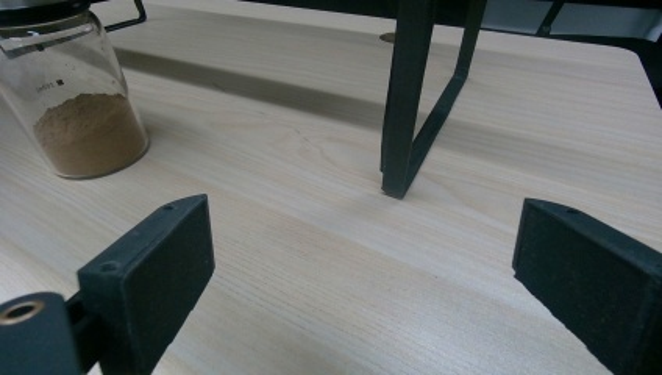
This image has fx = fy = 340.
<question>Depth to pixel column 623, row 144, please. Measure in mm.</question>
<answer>194 mm</answer>
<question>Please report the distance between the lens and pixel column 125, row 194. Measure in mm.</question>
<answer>168 mm</answer>
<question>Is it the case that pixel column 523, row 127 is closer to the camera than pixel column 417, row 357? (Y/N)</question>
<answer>N</answer>
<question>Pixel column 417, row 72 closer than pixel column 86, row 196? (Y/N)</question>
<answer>Y</answer>
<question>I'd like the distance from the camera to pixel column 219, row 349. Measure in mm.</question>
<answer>106 mm</answer>
